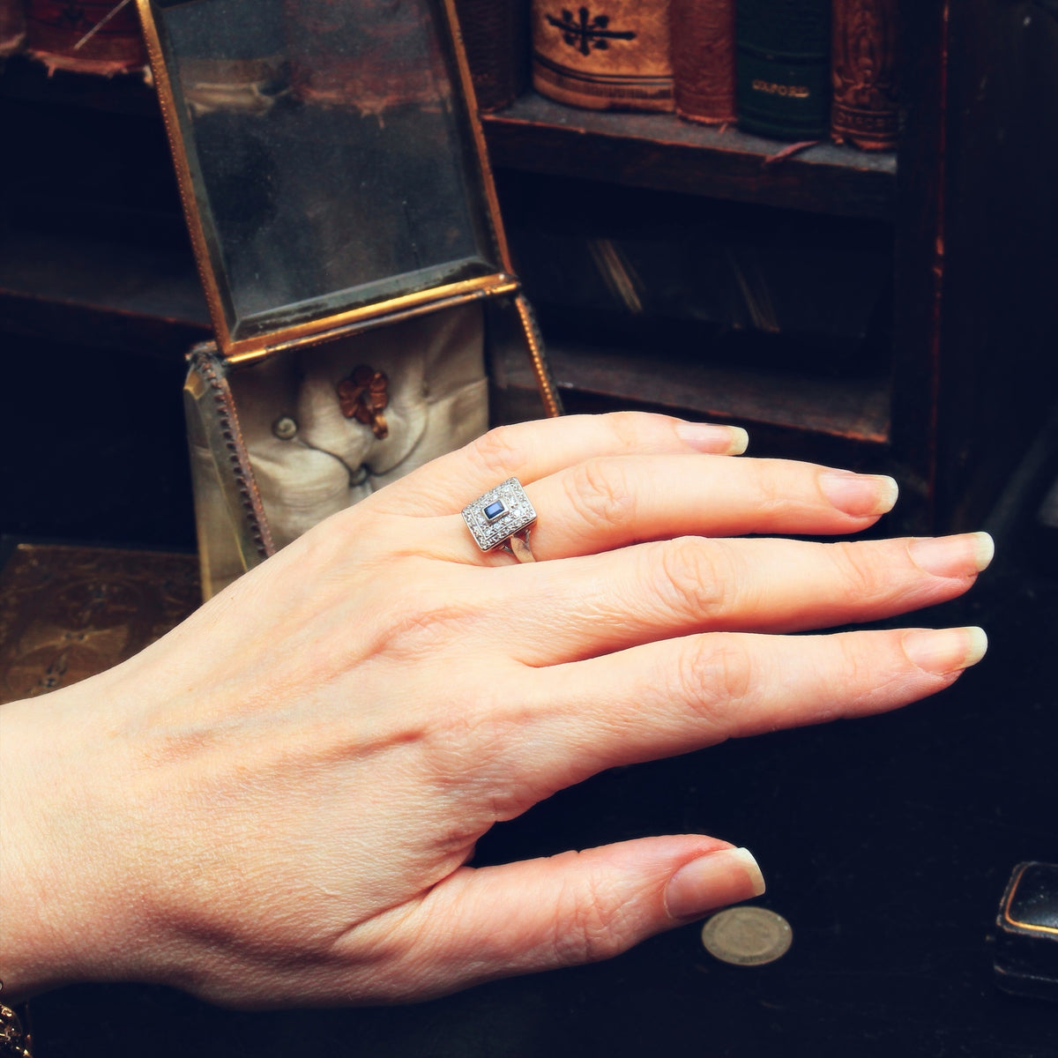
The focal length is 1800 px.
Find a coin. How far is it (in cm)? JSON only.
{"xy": [747, 936], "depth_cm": 37.8}
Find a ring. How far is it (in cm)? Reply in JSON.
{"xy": [502, 519], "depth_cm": 33.8}
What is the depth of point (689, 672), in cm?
31.3
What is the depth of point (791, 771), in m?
0.413
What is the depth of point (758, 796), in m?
0.407
